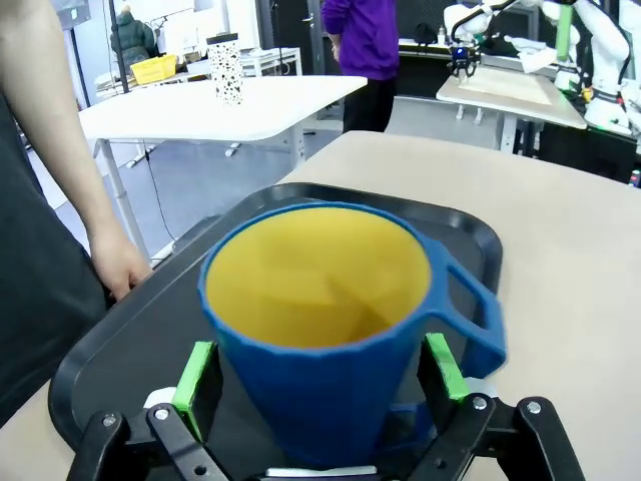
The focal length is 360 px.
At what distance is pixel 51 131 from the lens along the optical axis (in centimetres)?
27.2

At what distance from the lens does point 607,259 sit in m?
0.28

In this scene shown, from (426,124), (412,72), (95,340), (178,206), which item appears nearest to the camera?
(95,340)

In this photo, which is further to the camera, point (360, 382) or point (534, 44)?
point (534, 44)

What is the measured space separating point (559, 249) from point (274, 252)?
0.974ft

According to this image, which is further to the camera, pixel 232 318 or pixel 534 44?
pixel 534 44

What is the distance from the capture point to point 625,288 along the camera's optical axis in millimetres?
248

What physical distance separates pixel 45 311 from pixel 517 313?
1.253 feet

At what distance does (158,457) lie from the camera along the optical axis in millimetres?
89

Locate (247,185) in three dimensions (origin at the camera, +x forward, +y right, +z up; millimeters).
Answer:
(2477, -498, 427)

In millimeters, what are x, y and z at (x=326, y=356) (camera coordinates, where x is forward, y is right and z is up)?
(91, 2, -28)

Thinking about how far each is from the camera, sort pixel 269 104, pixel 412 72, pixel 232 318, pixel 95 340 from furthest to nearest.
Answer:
1. pixel 412 72
2. pixel 269 104
3. pixel 95 340
4. pixel 232 318

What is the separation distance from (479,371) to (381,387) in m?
0.04

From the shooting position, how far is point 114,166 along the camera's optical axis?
1464 millimetres

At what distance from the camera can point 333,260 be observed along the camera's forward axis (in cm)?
15.3

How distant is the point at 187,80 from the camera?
104.00 inches

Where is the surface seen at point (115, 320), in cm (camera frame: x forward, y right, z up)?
(25.9, -16.6, -5.9)

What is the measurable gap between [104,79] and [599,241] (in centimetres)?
382.7

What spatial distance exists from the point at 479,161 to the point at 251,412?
0.44 metres

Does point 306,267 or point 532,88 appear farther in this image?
point 532,88

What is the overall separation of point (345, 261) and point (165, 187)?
2.75 meters

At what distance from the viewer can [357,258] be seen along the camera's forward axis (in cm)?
14.9

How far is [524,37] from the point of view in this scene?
3.12 meters
